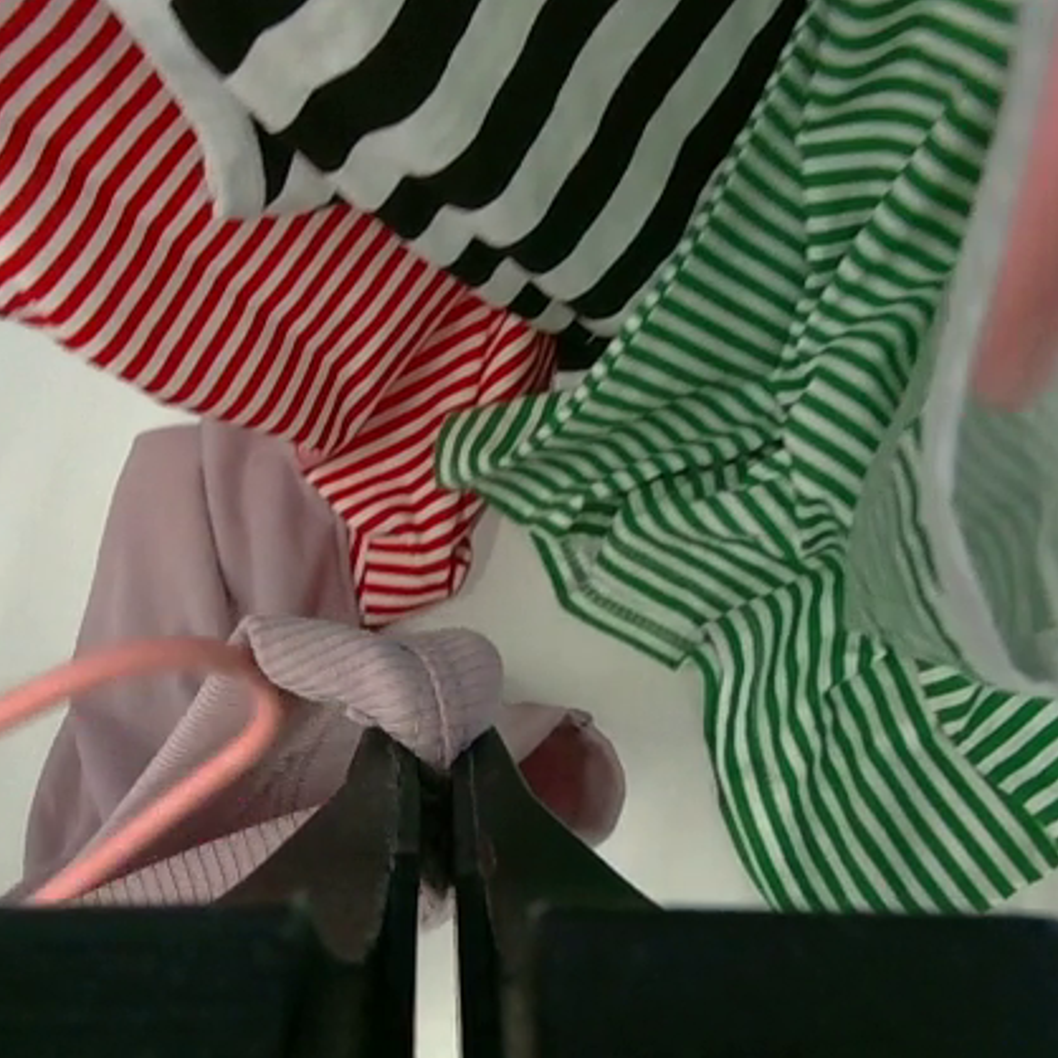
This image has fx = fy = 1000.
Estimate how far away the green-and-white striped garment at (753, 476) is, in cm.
34.3
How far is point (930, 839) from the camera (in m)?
0.340
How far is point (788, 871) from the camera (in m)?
0.355
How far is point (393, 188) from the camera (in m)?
0.269
